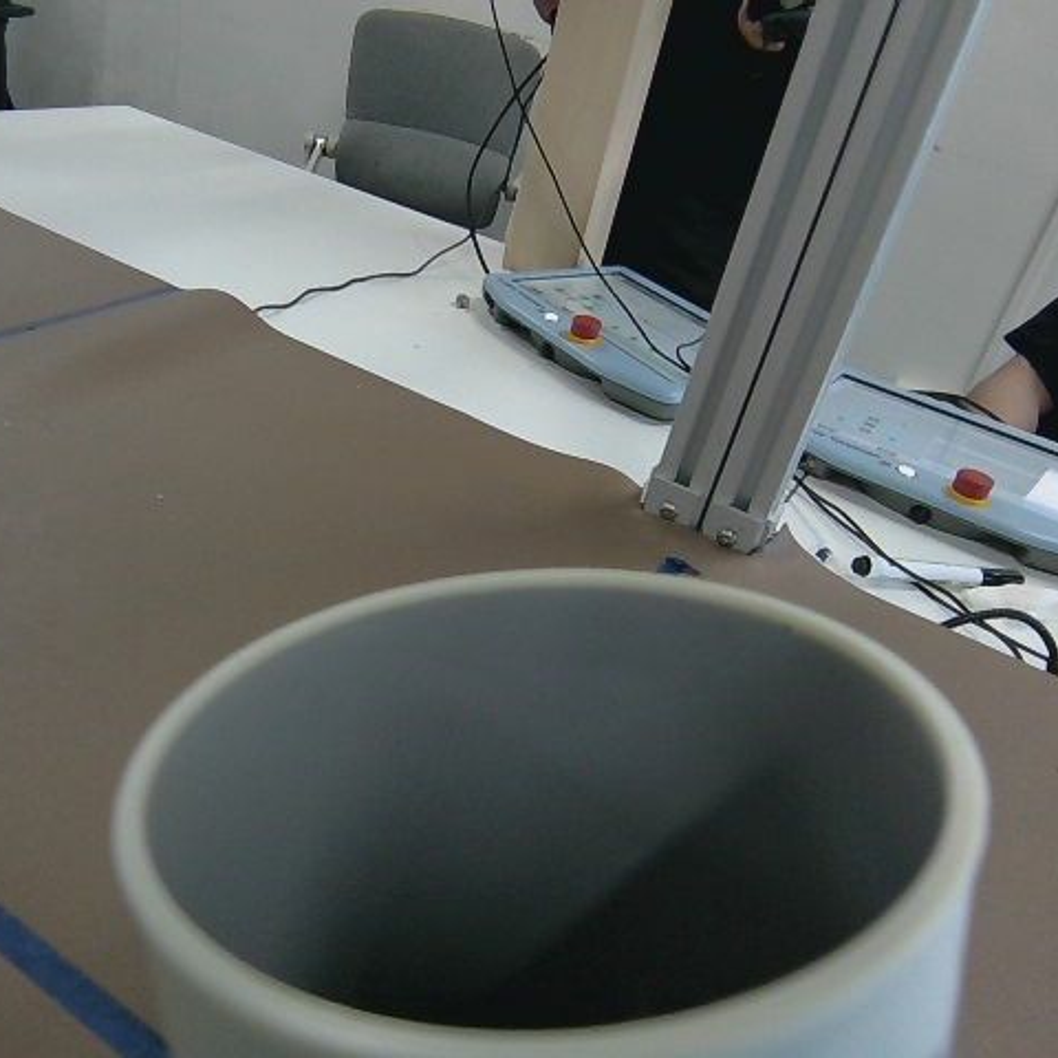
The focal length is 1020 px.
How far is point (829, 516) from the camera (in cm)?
81.7
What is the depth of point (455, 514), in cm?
52.3
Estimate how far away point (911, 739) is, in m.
0.103
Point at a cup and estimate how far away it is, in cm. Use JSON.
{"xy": [543, 814], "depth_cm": 13.4}
